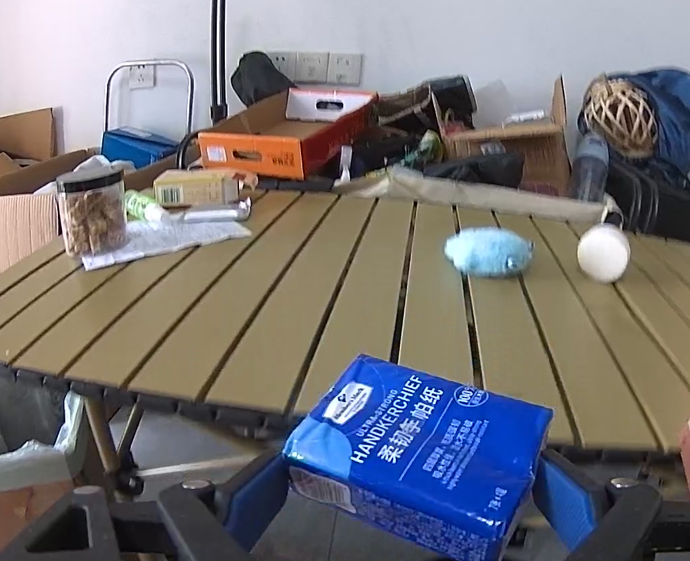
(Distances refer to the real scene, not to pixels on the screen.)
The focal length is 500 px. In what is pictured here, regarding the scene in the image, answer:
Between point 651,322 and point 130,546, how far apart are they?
48.5 centimetres

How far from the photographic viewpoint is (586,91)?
1133 mm

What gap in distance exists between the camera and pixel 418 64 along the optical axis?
1209 mm

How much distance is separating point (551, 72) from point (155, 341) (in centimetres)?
118.4

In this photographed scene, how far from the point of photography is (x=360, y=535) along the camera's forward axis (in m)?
0.76

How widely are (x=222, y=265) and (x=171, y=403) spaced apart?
23.1cm

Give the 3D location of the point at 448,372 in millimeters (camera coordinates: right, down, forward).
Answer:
(72, 64, 343)

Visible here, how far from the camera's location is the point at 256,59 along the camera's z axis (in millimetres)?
1202

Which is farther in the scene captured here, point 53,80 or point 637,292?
point 53,80

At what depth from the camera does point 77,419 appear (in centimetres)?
50.8

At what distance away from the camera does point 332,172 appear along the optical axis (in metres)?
0.90

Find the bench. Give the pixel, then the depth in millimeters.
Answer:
(349,317), 417 millimeters

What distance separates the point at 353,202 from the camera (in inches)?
29.83

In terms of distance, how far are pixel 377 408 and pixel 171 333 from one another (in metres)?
0.28

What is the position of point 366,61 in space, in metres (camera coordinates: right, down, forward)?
(0.042, -0.573, 1.229)

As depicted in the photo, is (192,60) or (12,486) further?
(192,60)

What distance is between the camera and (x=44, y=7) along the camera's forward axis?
4.068 feet

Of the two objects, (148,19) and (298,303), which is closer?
(298,303)

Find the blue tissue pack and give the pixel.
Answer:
(416,479)
